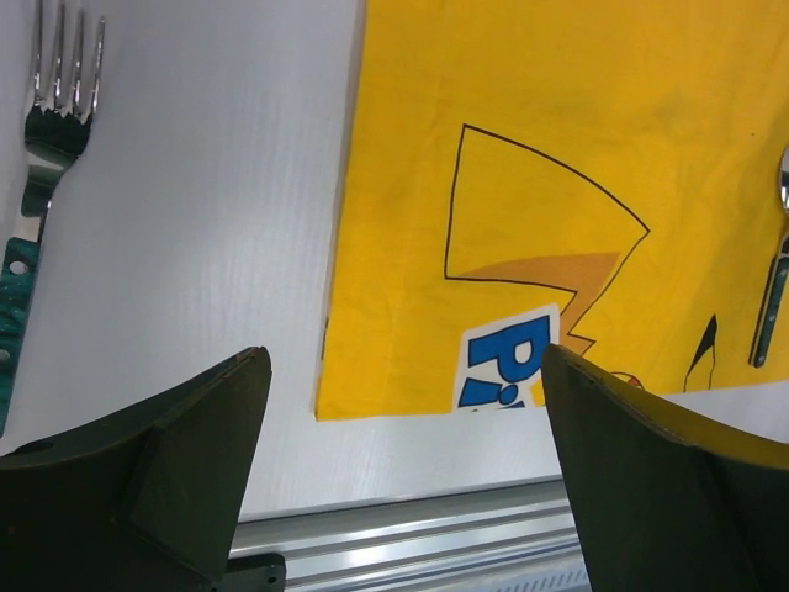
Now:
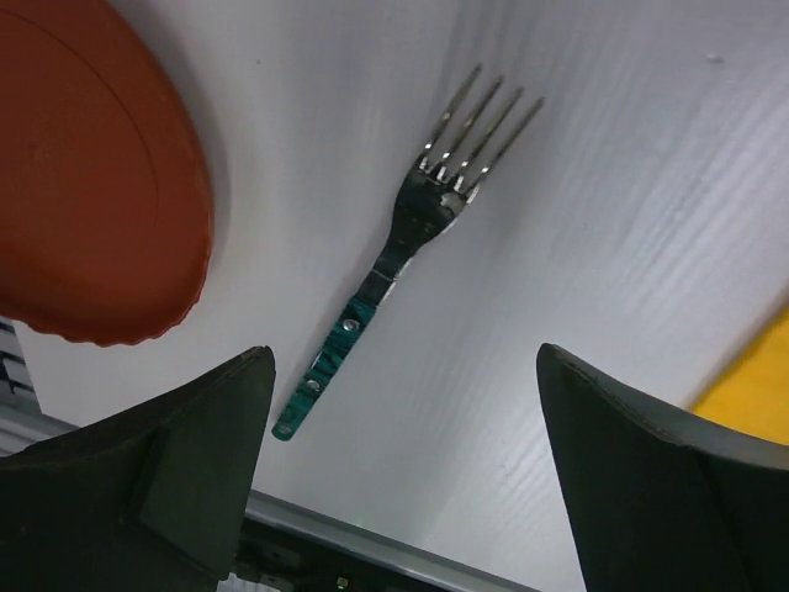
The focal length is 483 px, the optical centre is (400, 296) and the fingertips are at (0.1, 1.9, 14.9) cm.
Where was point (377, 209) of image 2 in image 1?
[8, 152]
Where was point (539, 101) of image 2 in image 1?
[101, 21]
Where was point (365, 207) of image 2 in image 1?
out of view
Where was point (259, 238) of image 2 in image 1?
out of view
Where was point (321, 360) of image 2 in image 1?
[0, 321]
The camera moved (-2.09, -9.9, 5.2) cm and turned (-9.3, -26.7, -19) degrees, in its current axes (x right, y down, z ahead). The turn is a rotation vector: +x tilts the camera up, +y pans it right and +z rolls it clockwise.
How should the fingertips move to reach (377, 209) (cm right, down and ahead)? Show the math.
Same point in image 1: (8, 152)
Lens distortion: small
With the camera's turn undone = (8, 152) rotated by (9.3, 26.7, 19) degrees = (343, 27)
Disparity in y = 27 - 209 = -182 px
Pixels from centre = 27 - 296 = -269 px
Depth = (focal length * move down - pixels from centre * move ahead) / disparity = (483 * (-9.9) - (-269) * 5.2) / (-182) = (-4781.7 - (-1398.8)) / (-182) = -3382.9 / (-182) = 18.6 cm
Right of the camera = (x - centre x) * depth / focal length = (377 - 400) * 18.6 / 483 = -0.9 cm
Down from the camera = (y - centre y) * depth / focal length = (209 - 296) * 18.6 / 483 = -3.4 cm
Offset = (right, down, depth) - fingertips = (-0.9, -3.4, 18.6) - (0.1, 1.9, 14.9) = (-1.0, -5.3, 3.7) cm
Between the fingers? no
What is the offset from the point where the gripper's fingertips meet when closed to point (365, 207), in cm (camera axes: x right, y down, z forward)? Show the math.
Same point in image 1: out of view, so can't triangulate
Estimated depth: about 17.9 cm
Right of the camera = (x - centre x) * depth / focal length = (365 - 400) * 17.9 / 483 = -1.3 cm
Down from the camera = (y - centre y) * depth / focal length = (207 - 296) * 17.9 / 483 = -3.3 cm
Offset = (right, down, depth) - fingertips = (-1.3, -3.3, 17.9) - (0.1, 1.9, 14.9) = (-1.4, -5.2, 3.0) cm
Between the fingers? no
